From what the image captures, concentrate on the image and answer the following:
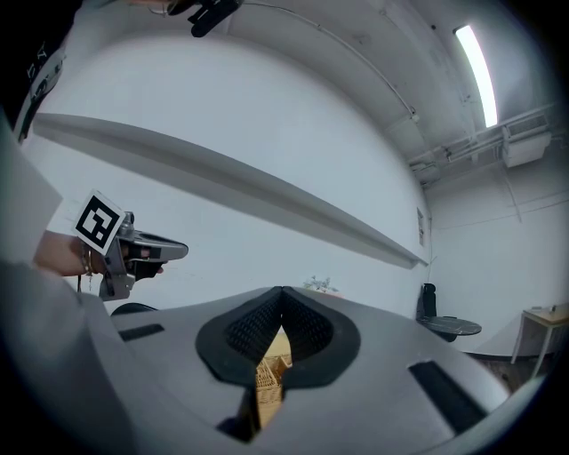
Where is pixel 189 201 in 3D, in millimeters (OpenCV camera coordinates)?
(-436, -105, 535)

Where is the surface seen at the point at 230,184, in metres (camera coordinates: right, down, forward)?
(-0.271, -0.199, 0.628)

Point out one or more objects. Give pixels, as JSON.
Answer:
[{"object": "box", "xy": [266, 374]}]

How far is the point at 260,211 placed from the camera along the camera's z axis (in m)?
0.679

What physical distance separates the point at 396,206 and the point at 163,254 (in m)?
1.636

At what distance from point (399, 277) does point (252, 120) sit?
2.114 metres

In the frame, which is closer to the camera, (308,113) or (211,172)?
(211,172)

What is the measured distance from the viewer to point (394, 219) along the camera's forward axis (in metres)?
1.031

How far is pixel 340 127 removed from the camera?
2.897 ft

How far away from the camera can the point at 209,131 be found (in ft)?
1.496

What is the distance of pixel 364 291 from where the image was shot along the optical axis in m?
0.961

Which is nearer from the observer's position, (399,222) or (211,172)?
(211,172)

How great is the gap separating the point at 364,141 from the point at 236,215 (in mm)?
1269

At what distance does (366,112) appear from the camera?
131.1 centimetres

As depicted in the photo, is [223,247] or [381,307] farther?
[381,307]

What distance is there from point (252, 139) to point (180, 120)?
1.129 ft

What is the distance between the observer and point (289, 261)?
70.7cm

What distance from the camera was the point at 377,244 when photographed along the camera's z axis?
1116 mm
